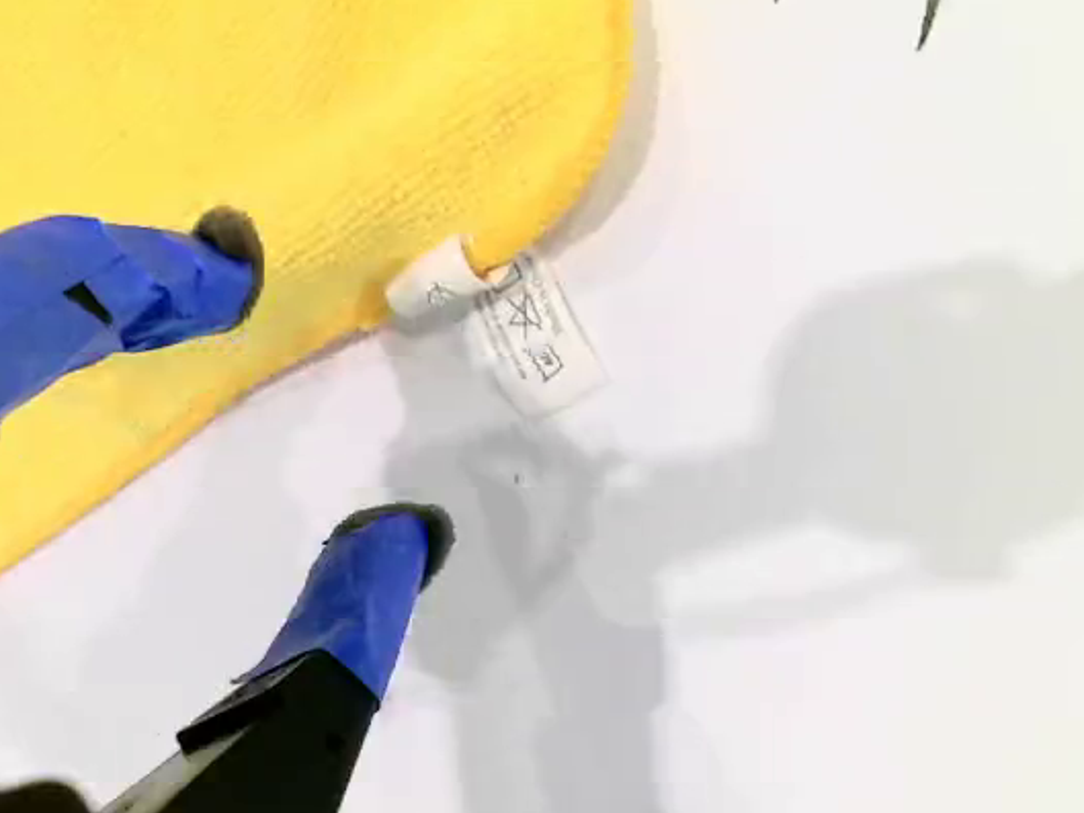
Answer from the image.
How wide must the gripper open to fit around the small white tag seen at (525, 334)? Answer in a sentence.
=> Measured across, the small white tag seen at (525, 334) comes to 2.5 cm.
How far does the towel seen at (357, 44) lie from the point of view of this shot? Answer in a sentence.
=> Seen from the camera, the towel seen at (357, 44) lies at a depth of 21.3 cm.
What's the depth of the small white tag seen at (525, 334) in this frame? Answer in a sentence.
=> The range from the camera to the small white tag seen at (525, 334) is 22.1 cm.
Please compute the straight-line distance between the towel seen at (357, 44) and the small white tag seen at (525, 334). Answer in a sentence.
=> Going straight from the towel seen at (357, 44) to the small white tag seen at (525, 334) covers 7.7 cm.
